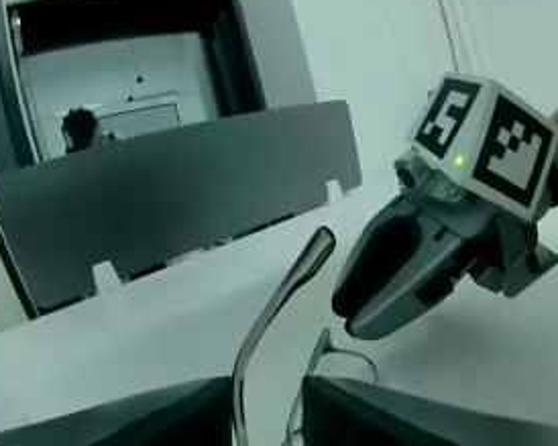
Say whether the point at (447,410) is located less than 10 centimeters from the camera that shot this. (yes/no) yes
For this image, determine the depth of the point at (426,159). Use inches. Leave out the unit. 7.9
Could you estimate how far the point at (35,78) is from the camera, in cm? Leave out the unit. 85.3
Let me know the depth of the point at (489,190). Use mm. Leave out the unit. 157
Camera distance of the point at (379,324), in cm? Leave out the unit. 20.7
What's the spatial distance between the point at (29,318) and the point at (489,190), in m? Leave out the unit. 0.896
